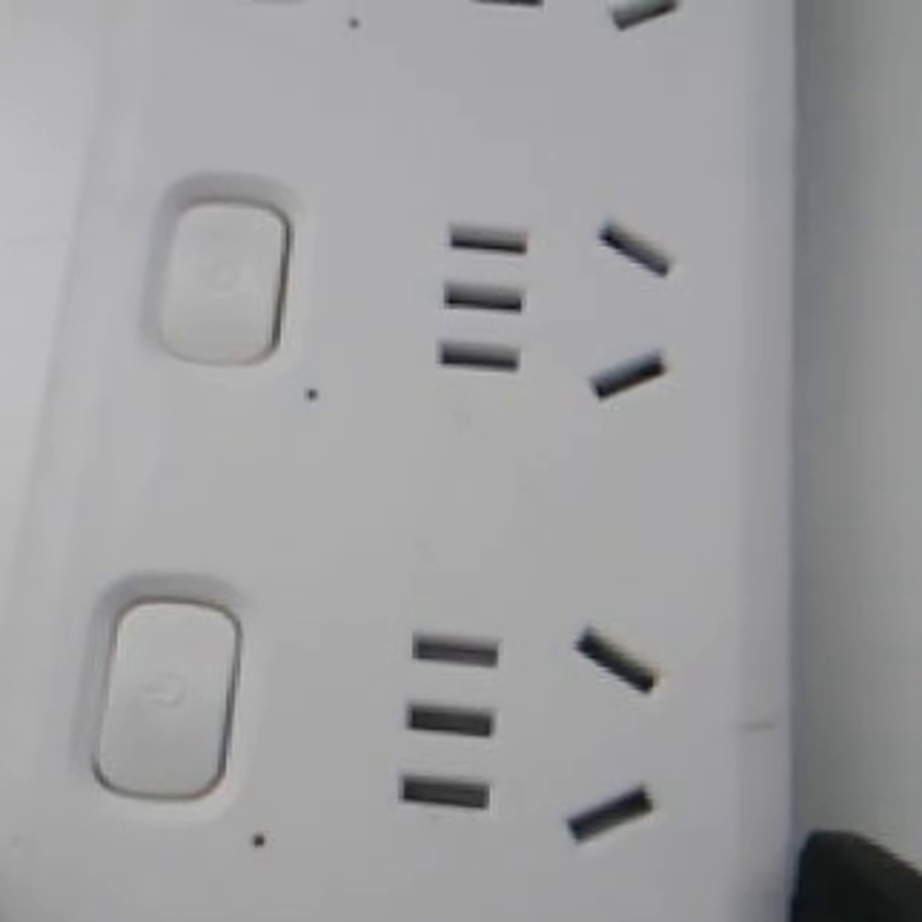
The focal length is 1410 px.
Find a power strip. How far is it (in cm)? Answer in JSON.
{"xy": [387, 788], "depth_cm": 10.5}
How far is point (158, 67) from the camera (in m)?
0.125
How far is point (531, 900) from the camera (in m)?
0.104
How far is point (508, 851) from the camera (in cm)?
10.4
